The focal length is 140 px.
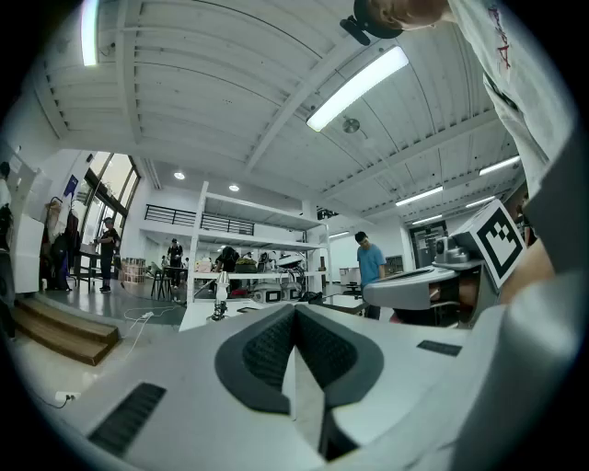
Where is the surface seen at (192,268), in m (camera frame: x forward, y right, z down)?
(1.089, -0.909, 0.320)

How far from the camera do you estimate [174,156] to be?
1541mm

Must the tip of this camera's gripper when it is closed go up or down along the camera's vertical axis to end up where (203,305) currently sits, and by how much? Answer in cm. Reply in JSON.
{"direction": "down", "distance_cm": 55.9}

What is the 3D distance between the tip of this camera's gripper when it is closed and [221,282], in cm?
56.9

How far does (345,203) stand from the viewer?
3.915 metres

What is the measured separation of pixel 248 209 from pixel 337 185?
214.8 centimetres

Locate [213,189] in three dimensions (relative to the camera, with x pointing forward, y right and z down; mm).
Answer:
(5070, -3231, -1803)

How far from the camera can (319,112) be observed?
1.115 meters

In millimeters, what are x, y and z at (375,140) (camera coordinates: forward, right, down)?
(1713, 1284, -1435)

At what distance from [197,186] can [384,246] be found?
836.3 centimetres

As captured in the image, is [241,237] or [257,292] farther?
[257,292]

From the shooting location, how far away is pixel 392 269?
4344 mm

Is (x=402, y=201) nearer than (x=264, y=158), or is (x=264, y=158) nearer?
(x=264, y=158)

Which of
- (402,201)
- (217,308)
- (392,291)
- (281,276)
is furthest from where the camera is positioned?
(402,201)

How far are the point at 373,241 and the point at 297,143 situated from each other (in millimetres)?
4727

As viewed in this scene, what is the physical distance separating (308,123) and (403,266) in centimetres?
522.5

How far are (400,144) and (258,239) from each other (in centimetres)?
265.6

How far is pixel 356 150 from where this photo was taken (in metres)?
1.955

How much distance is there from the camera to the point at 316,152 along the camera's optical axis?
205.9 centimetres

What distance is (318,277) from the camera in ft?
8.413

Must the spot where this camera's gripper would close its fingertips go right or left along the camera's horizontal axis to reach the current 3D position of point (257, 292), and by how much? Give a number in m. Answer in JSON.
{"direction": "left", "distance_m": 0.461}

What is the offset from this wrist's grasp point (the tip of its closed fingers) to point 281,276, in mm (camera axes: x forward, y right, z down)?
(1502, -144, 464)

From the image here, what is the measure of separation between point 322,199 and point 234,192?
13.231 feet

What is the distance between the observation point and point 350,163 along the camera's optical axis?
2.269 meters

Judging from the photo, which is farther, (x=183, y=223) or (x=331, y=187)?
(x=183, y=223)

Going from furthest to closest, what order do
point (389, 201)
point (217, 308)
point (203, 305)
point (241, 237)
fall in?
point (389, 201), point (241, 237), point (203, 305), point (217, 308)

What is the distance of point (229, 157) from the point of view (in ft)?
6.769
